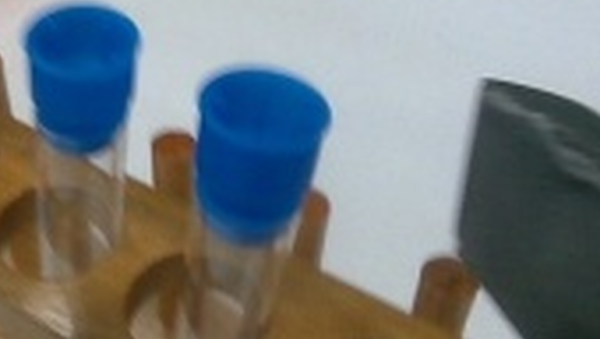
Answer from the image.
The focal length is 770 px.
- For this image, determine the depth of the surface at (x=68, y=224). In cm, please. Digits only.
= 12.0
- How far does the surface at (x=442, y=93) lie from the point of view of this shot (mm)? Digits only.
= 303
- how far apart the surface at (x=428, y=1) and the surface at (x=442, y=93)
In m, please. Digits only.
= 0.064
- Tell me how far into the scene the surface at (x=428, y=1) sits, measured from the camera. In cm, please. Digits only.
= 34.8
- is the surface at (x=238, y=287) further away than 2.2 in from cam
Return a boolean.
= true
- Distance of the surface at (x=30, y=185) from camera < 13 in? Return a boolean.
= true
